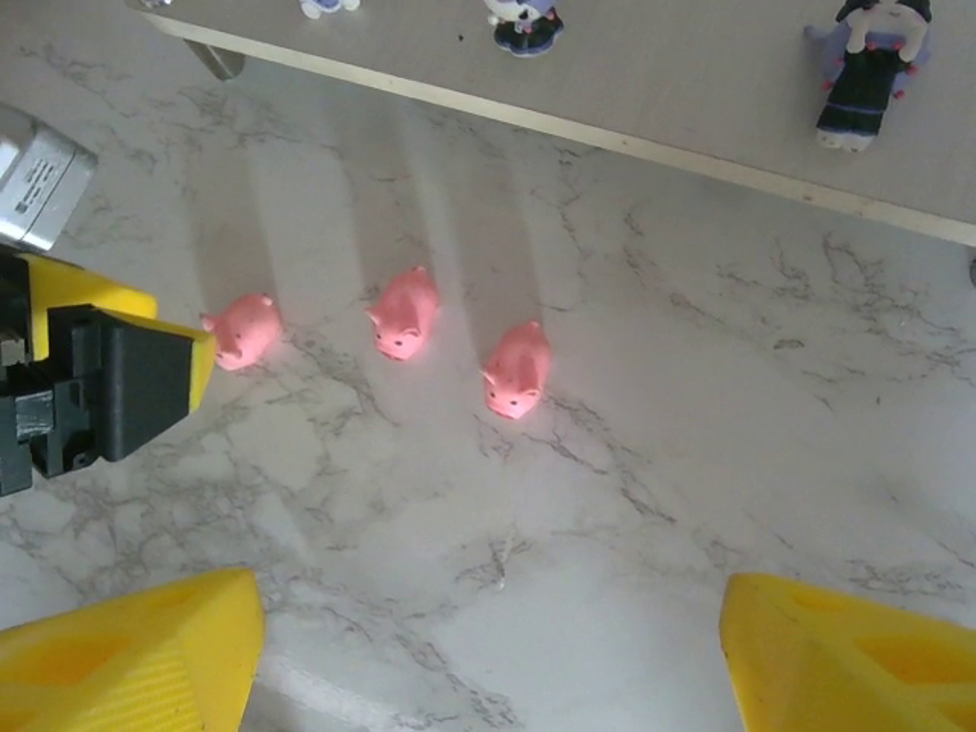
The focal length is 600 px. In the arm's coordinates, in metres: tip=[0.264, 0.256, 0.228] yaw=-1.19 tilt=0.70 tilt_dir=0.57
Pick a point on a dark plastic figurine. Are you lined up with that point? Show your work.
Dark plastic figurine: pixel (870, 69)
Where the gripper would land, going straight down: (560, 551)
Offset right in the picture ≈ 0.127 m
Offset up in the picture ≈ 0.181 m
Picture right, in the arm's axes = (cos(yaw), sin(yaw)) = (cos(-1.19), sin(-1.19)) = (0.372, -0.928)
Picture up, in the arm's axes = (-sin(yaw), cos(yaw)) = (0.928, 0.372)
Move = offset right × picture right + offset up × picture up = 0.127 × (0.372, -0.928) + 0.181 × (0.928, 0.372) = (0.215, -0.051) m
New position = tip + move = (0.264, 0.256) + (0.215, -0.051) = (0.479, 0.205) m
Distance to move = √(0.215² + (-0.051)²) = 0.221 m
Lined up (within 0.02 m)? 0.221 ≥ 0.02, so no
